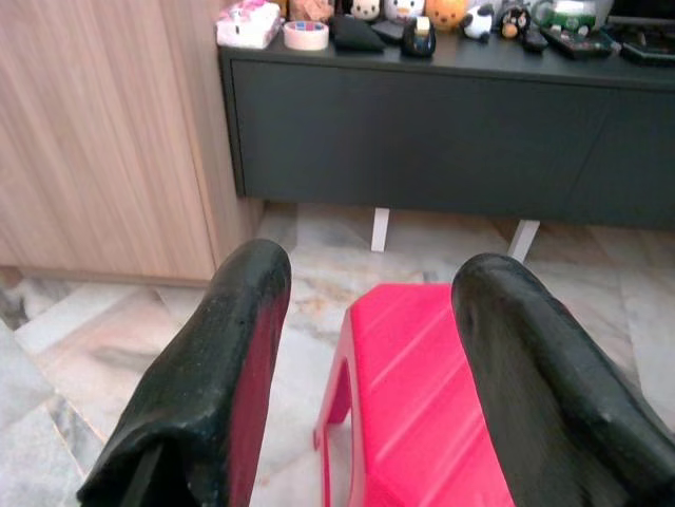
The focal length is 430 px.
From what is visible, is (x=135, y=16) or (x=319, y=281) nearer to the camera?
(x=135, y=16)

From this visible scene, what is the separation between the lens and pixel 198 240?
35.69 inches

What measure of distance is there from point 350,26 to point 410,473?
830 mm

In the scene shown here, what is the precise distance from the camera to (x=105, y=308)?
1017 mm

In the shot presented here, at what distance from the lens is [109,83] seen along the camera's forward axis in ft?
2.263

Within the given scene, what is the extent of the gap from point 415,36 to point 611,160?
1.634 ft

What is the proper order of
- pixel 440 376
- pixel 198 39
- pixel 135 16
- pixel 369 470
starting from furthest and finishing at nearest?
pixel 198 39 → pixel 135 16 → pixel 440 376 → pixel 369 470

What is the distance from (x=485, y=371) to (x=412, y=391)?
332mm

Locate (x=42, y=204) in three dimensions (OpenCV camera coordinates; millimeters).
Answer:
(-612, -101, 866)

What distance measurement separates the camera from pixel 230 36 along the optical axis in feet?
2.604

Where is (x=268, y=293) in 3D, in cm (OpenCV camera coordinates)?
(-1.4, 0.8, 8.1)

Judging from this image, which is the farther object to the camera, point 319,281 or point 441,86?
point 319,281

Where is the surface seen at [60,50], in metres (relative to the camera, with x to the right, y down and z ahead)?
(-0.438, -0.320, 0.659)

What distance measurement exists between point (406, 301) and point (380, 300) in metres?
0.030

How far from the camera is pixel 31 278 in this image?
1.080 metres

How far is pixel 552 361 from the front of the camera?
6.4cm

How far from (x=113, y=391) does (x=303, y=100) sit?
2.329 feet

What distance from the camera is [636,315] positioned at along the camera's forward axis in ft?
3.544

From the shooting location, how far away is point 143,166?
0.793 meters

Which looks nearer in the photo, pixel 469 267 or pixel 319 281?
pixel 469 267

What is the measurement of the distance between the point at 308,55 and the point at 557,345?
33.62 inches

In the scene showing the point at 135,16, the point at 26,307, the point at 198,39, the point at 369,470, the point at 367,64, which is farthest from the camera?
the point at 26,307

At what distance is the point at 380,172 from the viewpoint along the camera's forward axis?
956 millimetres
